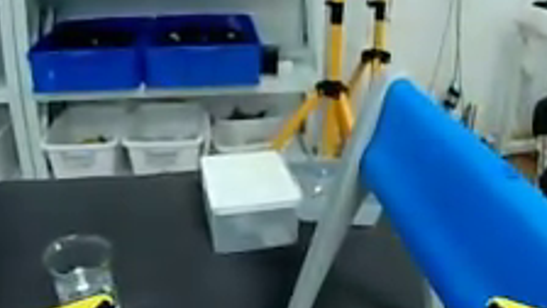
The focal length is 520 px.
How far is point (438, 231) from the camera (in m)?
0.24
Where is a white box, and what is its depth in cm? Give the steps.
Position in the image: (252, 189)
Opposite edges: (207, 206), (299, 194)
Size in the image = sqrt((299 - 207)^2 + (206 - 194)^2) = 93 px
Actual size ≈ 10.6 cm
Distance from the camera = focal length * actual size / size in the image = 520 * 10.6 / 93 = 59.3 cm
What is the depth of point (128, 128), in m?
2.10
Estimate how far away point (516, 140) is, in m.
2.75
